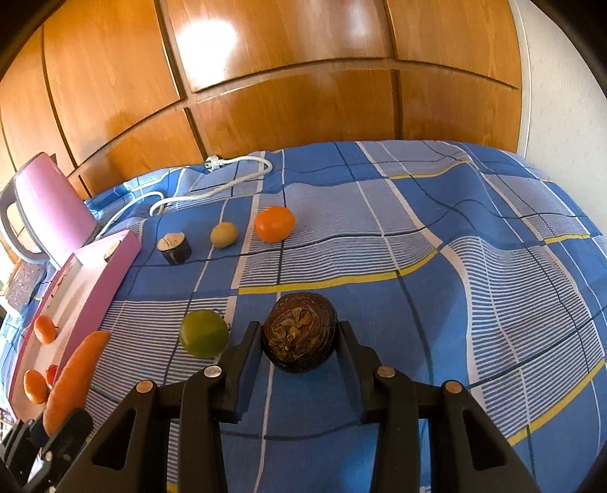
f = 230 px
- Given the dark brown fruit seen at [300, 336] and the spot at [424, 229], return the one farther from the camera.
- the spot at [424, 229]
- From the camera, how far is the green fruit seen at [204, 333]? Round it. Write numbers in words.
- thirteen centimetres
- I'd like the distance from the camera to the spot at [401, 346]. Round it. Write numbers in words.
- thirteen centimetres
